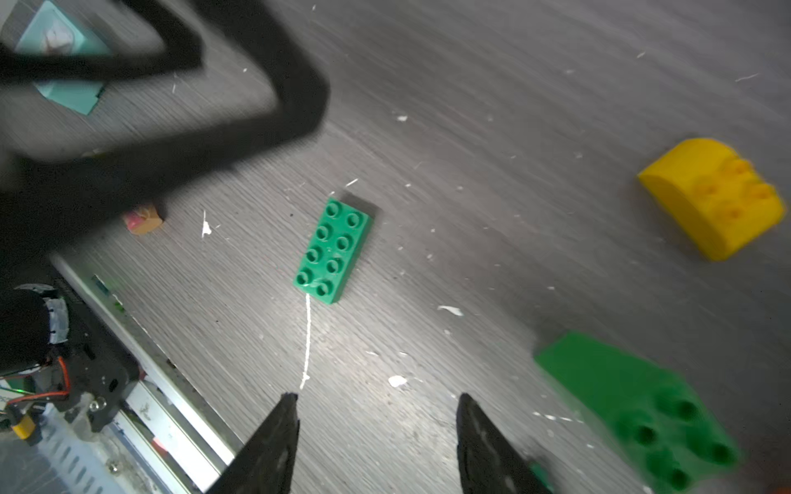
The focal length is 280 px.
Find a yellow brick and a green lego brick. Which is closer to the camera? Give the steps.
Yellow brick: pixel (701, 180), depth ≈ 14.9 cm
Green lego brick: pixel (344, 223), depth ≈ 18.7 cm
Depths: 14.9 < 18.7
Answer: yellow brick
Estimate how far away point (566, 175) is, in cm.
18.0
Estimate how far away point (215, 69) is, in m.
0.233
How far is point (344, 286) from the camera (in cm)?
19.9
